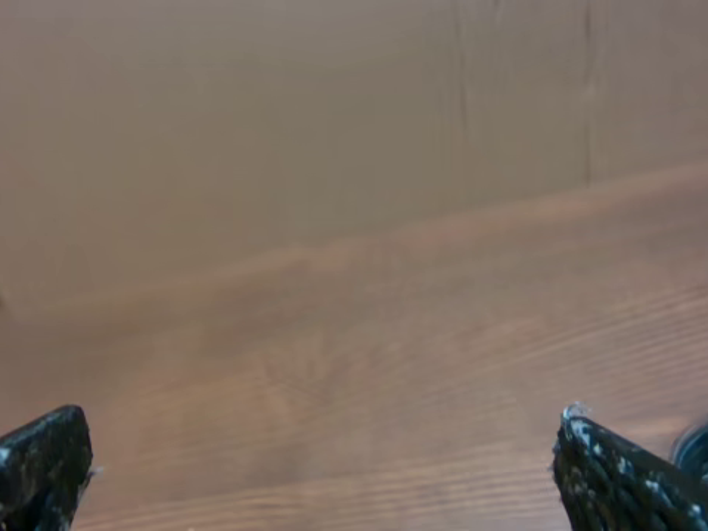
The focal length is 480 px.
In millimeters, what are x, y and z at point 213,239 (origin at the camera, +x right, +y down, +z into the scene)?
(-187, -34, 625)

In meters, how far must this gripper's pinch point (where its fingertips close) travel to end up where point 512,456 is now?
0.234

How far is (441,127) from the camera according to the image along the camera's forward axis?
58.3 cm

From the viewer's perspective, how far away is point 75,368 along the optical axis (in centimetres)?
47.5

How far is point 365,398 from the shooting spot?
357 mm

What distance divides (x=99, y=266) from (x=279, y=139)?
0.303 metres

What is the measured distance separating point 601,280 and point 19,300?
722 millimetres

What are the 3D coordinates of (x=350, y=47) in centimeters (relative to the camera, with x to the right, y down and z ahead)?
(-0.5, -24.4, 53.7)

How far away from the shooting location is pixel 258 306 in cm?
50.8

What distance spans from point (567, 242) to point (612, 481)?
1.488ft

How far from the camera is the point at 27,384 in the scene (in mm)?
466

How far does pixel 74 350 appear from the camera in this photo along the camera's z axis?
0.507 m

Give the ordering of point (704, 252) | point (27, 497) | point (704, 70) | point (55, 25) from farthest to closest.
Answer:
point (704, 70), point (55, 25), point (704, 252), point (27, 497)

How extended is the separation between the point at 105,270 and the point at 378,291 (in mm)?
393

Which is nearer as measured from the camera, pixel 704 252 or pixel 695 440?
pixel 695 440

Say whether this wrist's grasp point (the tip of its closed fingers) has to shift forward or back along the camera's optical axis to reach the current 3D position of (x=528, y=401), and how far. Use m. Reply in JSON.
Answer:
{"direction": "forward", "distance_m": 0.230}

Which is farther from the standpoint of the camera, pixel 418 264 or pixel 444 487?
pixel 418 264

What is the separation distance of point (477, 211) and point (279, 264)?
0.253 m

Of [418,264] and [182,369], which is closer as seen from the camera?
[182,369]

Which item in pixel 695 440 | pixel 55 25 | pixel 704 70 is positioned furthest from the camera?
pixel 704 70

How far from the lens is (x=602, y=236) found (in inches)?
19.38

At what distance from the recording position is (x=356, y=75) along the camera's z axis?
55.1 cm

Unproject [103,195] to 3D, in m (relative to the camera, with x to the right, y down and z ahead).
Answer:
(-0.318, -0.089, 0.591)

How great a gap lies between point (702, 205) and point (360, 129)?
371mm

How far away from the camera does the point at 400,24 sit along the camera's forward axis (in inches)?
20.91

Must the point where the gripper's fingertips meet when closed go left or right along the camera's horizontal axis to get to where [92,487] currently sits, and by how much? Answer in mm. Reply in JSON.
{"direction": "left", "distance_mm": 181}

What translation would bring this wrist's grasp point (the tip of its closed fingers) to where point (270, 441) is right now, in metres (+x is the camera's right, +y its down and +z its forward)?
(-0.054, 0.092, 0.243)
